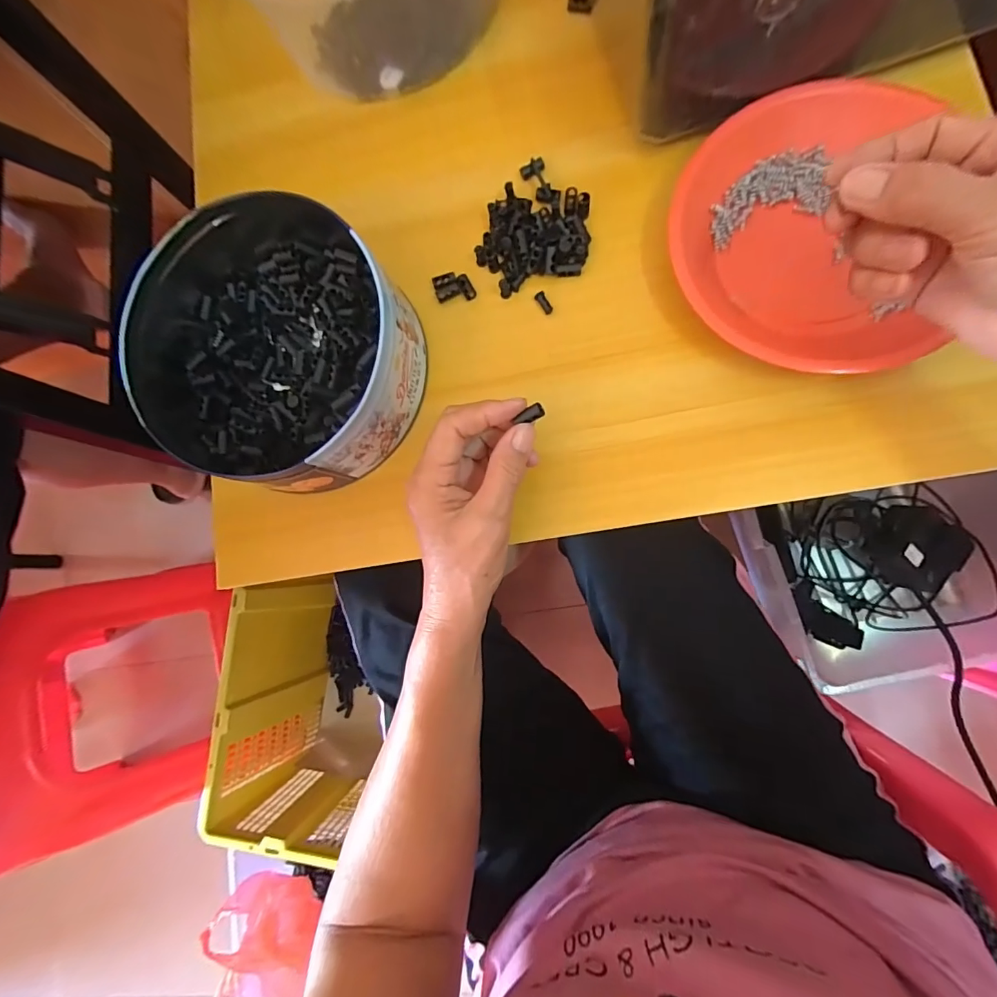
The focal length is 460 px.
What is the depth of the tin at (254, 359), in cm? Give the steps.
Edge pixels: (116, 341), (426, 341)
Physical size ≈ 22.3 cm
Apparent size = 426 - 116 = 310 px
Depth = focal length * physical size / apparent size = 460 * 22.3 / 310 = 33.1 cm
